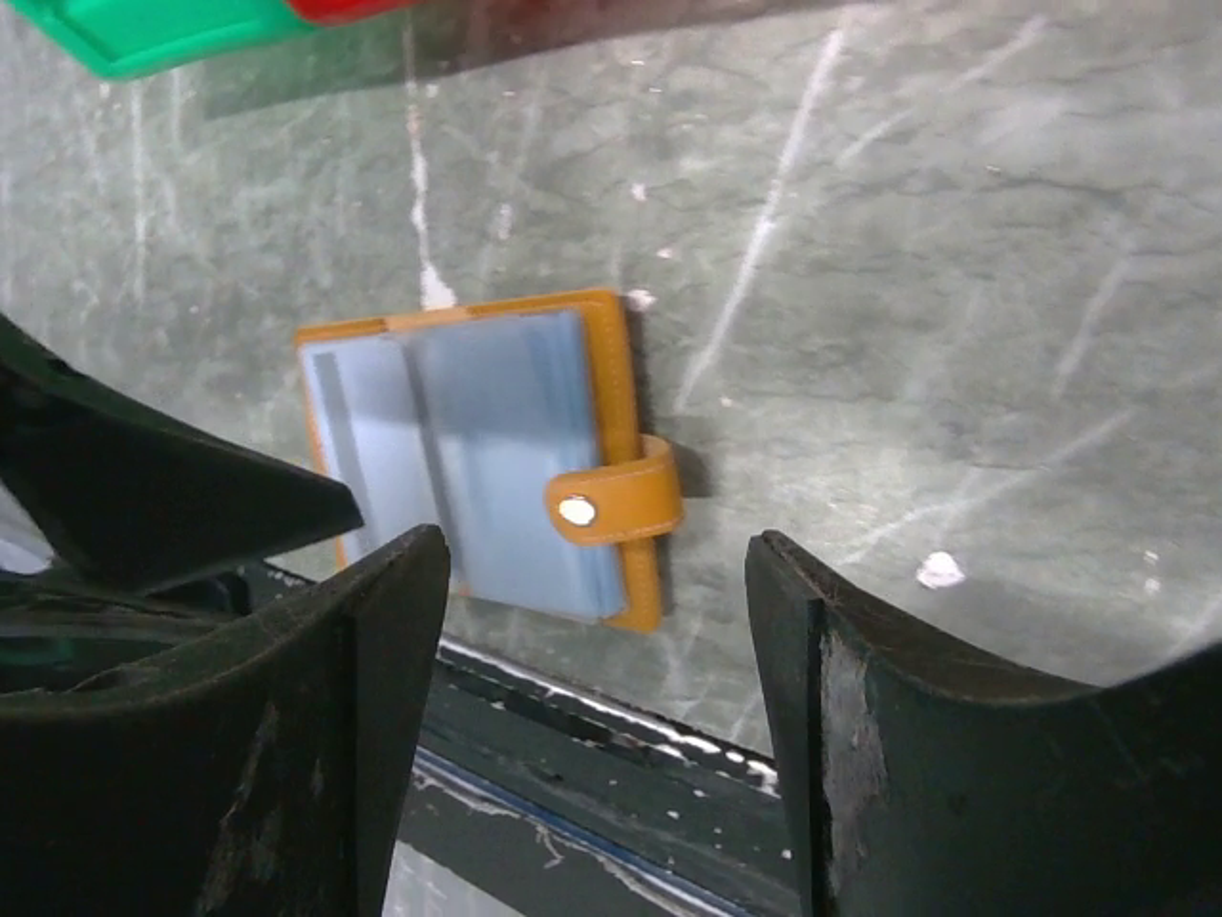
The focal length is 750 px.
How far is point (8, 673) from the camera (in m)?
0.132
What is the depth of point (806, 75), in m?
0.172
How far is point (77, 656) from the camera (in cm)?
13.5
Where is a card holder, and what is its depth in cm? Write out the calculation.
Pixel: (482, 421)
Endpoints: (474, 306), (511, 605)
Size in the image = sqrt((511 - 474)**2 + (605 - 306)**2) = 301 px
Real size ~ 9.9 cm
Depth = focal length * real size / size in the image = 750 * 9.9 / 301 = 24.7 cm
